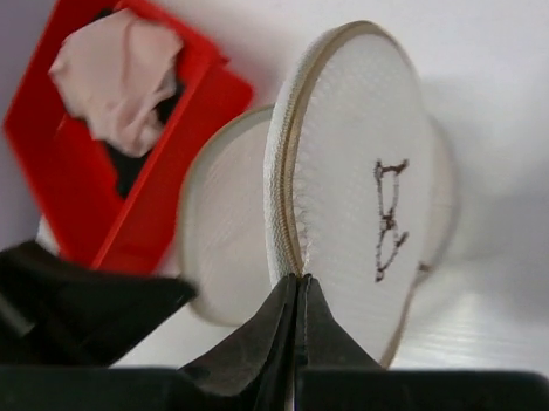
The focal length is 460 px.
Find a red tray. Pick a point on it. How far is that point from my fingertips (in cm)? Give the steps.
Where the fingertips would meet: pixel (299, 287), depth ≈ 14.9 cm
Red tray: pixel (61, 185), depth ≈ 61.1 cm
Forward = object depth - fingertip depth = 61.1 - 14.9 = 46.2 cm
Right of the fingertips ≈ -33.5 cm
Down from the fingertips ≈ -7.9 cm
Distance = sqrt(forward^2 + right^2 + down^2) = sqrt(46.2^2 + (-33.5)^2 + (-7.9)^2) = 57.6 cm
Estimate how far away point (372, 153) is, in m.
0.19
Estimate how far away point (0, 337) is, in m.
0.27
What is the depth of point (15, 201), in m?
0.76
